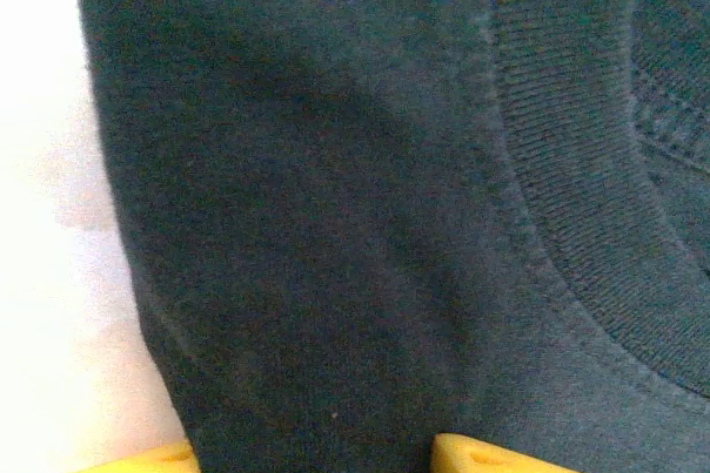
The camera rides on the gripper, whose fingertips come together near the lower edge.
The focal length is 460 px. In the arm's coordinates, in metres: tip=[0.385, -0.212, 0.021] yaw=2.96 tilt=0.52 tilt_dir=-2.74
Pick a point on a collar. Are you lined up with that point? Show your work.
Collar: at (597, 210)
Where the gripper would land: (333, 454)
Offset right in the image ≈ 0.061 m
Offset up in the image ≈ 0.049 m
Image right, in the arm's axes = (cos(yaw), sin(yaw)) = (cos(2.96), sin(2.96)) = (-0.984, 0.181)
Image up, in the arm's axes = (-sin(yaw), cos(yaw)) = (-0.181, -0.984)
Move = offset right × image right + offset up × image up = 0.061 × (-0.984, 0.181) + 0.049 × (-0.181, -0.984) = (-0.069, -0.037) m
Target = tip + move = (0.385, -0.212) + (-0.069, -0.037) = (0.316, -0.249) m
Distance to move = √((-0.069)² + (-0.037)²) = 0.078 m
Lined up (within 0.02 m)? 0.078 ≥ 0.02, so no
